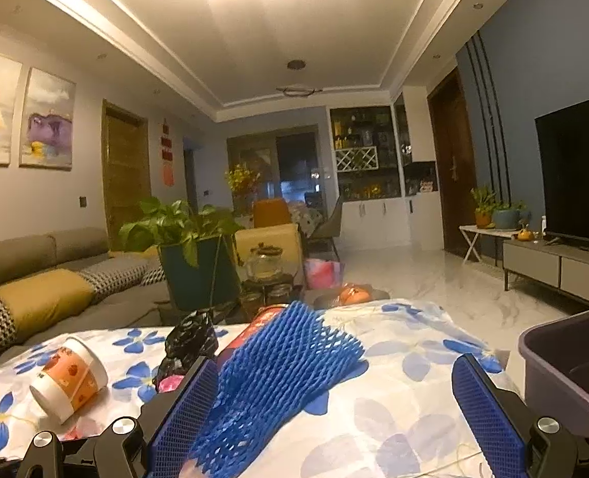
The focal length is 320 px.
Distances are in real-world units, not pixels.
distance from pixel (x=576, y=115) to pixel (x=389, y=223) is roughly 11.6 ft
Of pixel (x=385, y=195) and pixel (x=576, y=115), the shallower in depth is pixel (x=576, y=115).
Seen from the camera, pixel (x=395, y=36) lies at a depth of 9.5 ft.
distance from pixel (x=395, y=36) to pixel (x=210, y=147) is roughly 10.8 ft
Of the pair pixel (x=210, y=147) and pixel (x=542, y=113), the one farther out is pixel (x=210, y=147).
